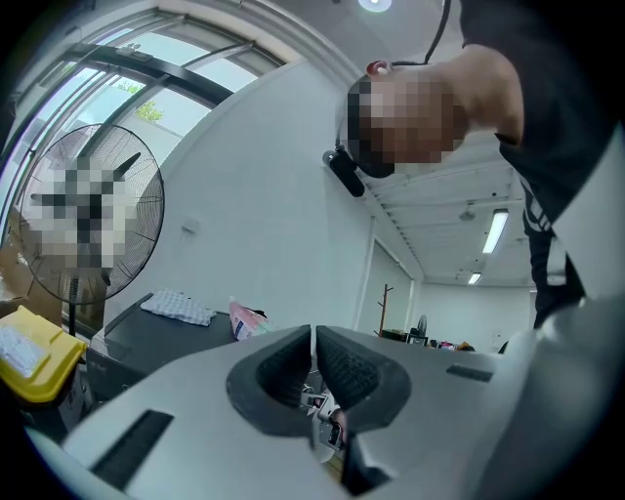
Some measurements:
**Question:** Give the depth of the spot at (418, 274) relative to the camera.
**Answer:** Around 4.283 meters.

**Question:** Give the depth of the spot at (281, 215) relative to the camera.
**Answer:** Around 1.276 meters.

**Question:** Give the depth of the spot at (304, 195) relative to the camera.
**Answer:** Around 1.435 meters.

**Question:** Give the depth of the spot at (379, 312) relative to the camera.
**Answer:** Around 2.597 meters.

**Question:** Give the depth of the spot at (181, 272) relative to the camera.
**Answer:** Around 0.770 meters.

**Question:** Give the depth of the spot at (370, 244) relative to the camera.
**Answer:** Around 2.197 meters.

